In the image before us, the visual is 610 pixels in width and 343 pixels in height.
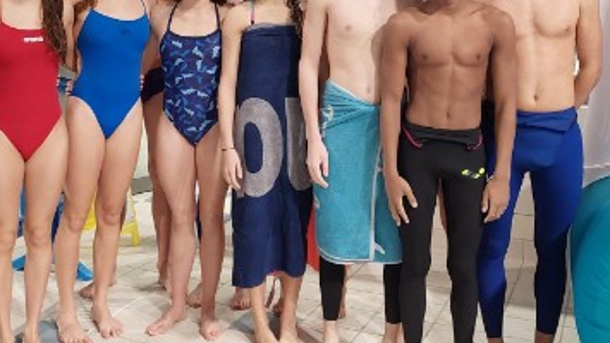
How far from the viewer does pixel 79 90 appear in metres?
3.09

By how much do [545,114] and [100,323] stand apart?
1.91 m

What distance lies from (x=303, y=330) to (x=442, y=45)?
4.99 feet

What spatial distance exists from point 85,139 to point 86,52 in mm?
325

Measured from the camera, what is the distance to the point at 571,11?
9.39ft

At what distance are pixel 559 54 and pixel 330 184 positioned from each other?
0.88 meters

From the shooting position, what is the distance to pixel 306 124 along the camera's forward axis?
3012 millimetres

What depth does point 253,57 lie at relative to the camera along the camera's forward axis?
309cm

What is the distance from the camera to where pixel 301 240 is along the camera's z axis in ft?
10.8

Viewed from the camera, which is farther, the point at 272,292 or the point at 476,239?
the point at 272,292

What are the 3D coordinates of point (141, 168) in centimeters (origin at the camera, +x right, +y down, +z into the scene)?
(-122, -2, 630)

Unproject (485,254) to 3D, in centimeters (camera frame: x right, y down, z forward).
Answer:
(62, 28, 303)

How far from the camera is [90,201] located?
3.22 m

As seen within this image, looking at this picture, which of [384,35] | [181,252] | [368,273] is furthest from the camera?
[368,273]

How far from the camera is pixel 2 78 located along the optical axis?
110 inches

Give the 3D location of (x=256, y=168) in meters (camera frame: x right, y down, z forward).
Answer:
(-0.18, -0.01, 3.15)

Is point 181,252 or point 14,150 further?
point 181,252

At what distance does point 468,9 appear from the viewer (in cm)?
275

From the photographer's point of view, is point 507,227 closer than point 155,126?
Yes

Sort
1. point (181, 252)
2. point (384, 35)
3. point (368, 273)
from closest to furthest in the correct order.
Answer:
point (384, 35), point (181, 252), point (368, 273)

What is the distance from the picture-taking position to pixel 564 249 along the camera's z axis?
3031mm

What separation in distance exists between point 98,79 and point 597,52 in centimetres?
173

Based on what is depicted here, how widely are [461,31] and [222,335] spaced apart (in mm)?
1639
